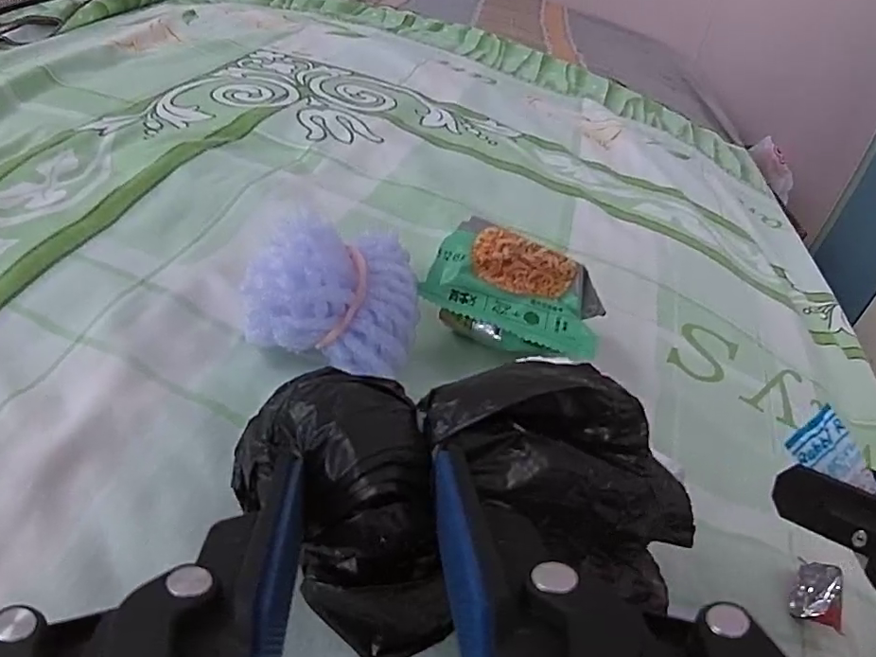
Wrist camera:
Side to side, the width of the green snack wrapper is about 7 cm.
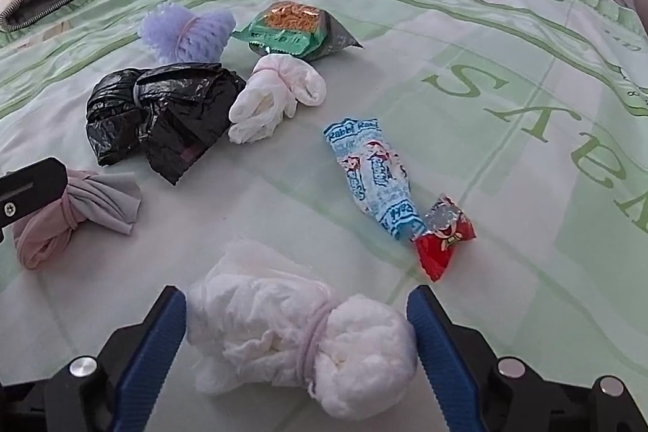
Side to side, the width of the blue wrapper at (375, 173) is about 3 cm.
